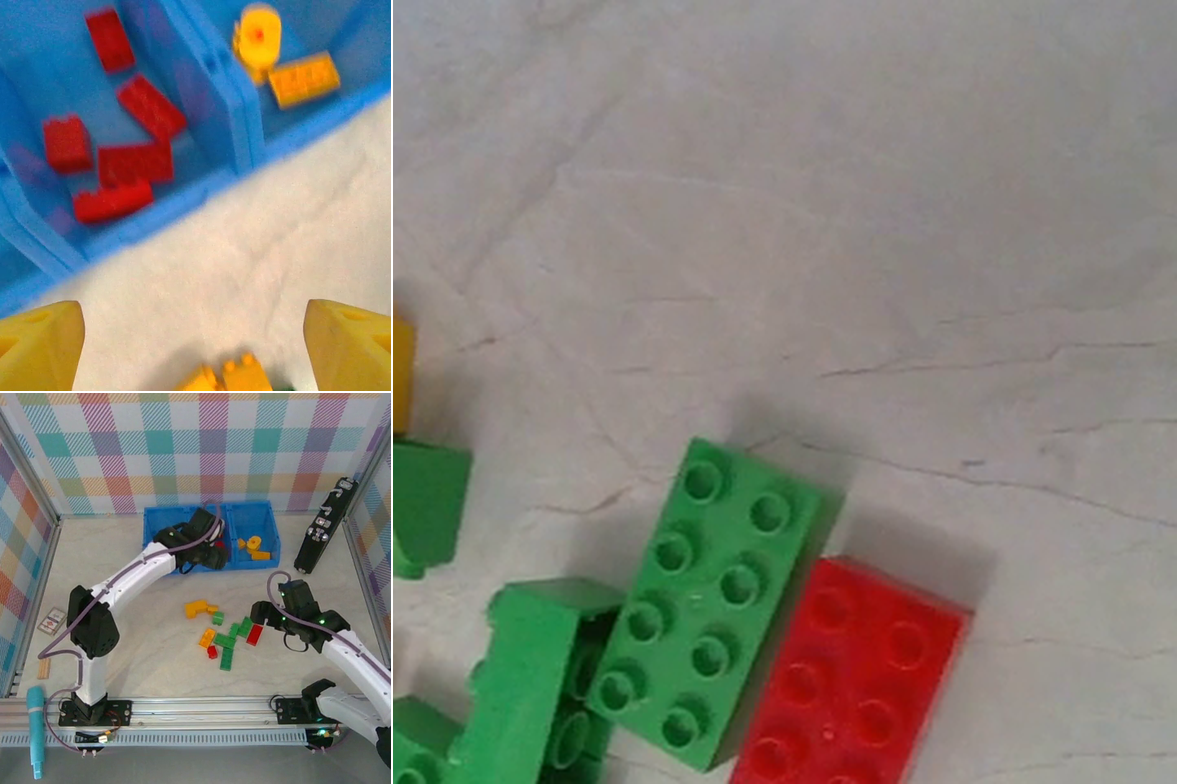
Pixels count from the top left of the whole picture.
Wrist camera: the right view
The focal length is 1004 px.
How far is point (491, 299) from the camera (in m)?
0.256
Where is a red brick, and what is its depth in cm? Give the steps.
Location: (844, 731)
Edge pixels: (761, 704), (909, 765)
Size in the image = √((909 - 761)² + (765 - 704)²) = 160 px
True size ≈ 3.1 cm
Depth = focal length · true size / size in the image = 1004 · 3.1 / 160 = 19.5 cm
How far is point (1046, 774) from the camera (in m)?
0.199
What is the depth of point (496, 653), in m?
0.211
